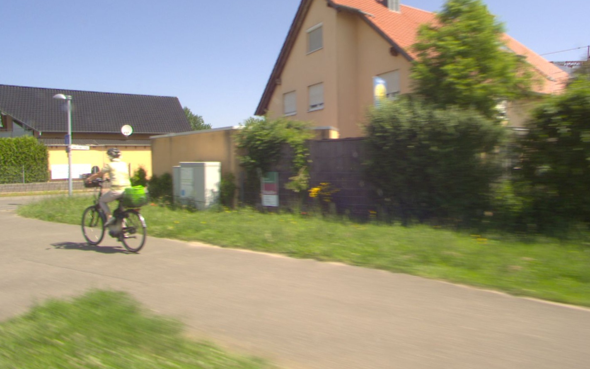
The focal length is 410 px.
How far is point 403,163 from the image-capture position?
31.2 ft

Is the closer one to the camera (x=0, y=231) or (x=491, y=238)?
(x=491, y=238)

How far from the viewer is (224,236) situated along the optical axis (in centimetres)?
803

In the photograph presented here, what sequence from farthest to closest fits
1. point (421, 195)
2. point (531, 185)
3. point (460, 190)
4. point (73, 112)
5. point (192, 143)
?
1. point (73, 112)
2. point (192, 143)
3. point (421, 195)
4. point (460, 190)
5. point (531, 185)

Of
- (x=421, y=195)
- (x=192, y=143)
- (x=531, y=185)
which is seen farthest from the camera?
(x=192, y=143)

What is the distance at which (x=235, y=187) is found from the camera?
42.5 ft

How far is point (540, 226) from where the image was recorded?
7.87m

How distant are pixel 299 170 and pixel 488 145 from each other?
516cm

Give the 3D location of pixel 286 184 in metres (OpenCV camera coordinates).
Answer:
(-0.22, 0.00, 11.52)

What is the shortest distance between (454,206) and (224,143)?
7595 millimetres

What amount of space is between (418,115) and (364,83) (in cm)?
943

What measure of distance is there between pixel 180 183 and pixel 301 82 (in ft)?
30.5

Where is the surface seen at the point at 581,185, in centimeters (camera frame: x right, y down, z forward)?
(535, 2, 729)

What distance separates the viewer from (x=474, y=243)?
7.34m

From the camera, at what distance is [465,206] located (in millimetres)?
8748

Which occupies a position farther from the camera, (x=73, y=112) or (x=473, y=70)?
(x=73, y=112)

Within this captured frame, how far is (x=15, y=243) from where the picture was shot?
820 cm

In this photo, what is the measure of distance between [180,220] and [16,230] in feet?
12.6

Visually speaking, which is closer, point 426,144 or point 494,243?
point 494,243

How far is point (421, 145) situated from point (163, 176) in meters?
10.4

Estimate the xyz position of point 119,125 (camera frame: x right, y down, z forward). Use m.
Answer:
(-15.63, -5.11, 37.24)

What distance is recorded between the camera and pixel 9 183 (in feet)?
90.9

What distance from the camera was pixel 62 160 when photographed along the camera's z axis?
100ft
